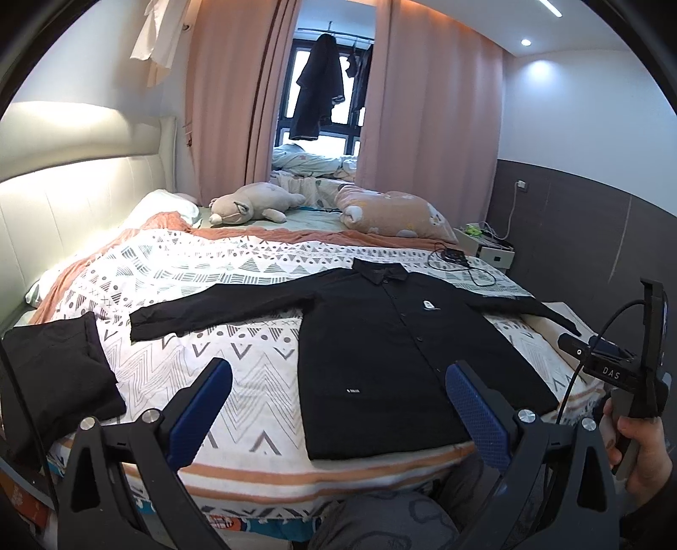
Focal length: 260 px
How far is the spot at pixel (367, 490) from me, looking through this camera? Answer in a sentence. It's roughly 258 millimeters from the lens.
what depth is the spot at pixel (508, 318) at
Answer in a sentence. Its depth is about 655 millimeters.
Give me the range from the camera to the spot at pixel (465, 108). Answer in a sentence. The camera is 1540 millimeters from the spot at pixel (465, 108).
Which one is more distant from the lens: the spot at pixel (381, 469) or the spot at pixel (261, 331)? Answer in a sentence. I'd go with the spot at pixel (261, 331).
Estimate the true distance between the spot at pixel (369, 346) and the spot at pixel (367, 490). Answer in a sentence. The distance is about 271 millimeters.
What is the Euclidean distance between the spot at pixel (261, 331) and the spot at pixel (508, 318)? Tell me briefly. 682 millimeters or so.
